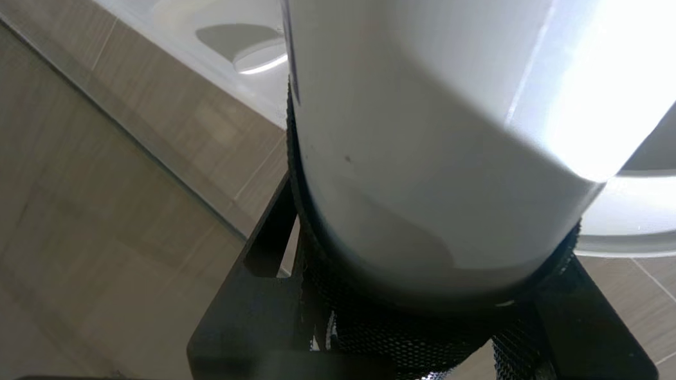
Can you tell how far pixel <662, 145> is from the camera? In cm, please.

25.8 centimetres

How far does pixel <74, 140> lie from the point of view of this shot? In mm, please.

775 millimetres

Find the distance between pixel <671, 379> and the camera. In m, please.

0.629 metres

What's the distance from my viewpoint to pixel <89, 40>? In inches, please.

26.4 inches

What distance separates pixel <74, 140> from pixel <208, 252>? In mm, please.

316 millimetres

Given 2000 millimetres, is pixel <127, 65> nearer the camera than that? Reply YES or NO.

YES

